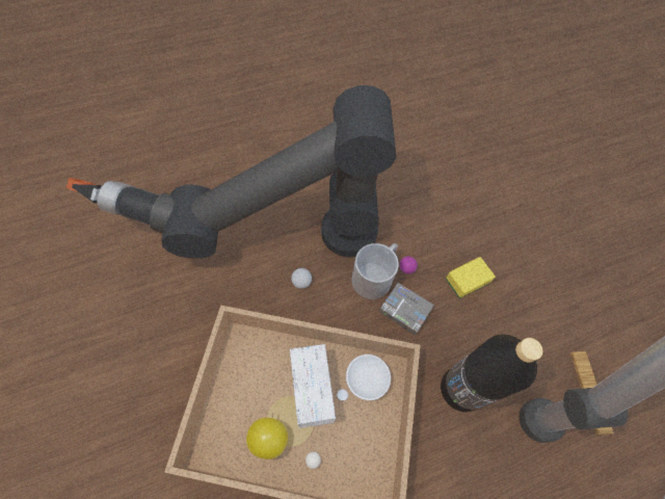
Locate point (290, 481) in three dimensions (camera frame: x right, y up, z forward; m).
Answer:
(-0.076, -0.420, 0.771)

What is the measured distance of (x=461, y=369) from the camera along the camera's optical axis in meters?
0.742

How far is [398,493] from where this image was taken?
720 millimetres

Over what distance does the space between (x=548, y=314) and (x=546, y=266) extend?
0.395 ft

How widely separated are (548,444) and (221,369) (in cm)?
65.4

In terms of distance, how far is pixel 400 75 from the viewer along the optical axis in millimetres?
1291

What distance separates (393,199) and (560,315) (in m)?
0.465

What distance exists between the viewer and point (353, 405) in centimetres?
83.7

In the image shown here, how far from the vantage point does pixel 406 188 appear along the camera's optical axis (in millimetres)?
1093

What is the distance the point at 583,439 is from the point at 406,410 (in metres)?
0.361

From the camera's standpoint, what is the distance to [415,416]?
0.835 meters

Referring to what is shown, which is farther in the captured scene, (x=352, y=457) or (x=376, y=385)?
(x=376, y=385)

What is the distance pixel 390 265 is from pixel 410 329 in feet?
0.472

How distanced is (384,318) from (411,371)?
0.150 metres

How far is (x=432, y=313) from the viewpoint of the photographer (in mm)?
937

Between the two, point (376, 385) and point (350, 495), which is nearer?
point (350, 495)

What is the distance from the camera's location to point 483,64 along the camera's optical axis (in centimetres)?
132.8

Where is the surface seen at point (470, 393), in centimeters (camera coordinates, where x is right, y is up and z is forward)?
(23.6, -24.7, 73.1)

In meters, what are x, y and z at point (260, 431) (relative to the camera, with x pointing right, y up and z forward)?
(-0.125, -0.316, 0.739)

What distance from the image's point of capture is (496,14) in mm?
1453
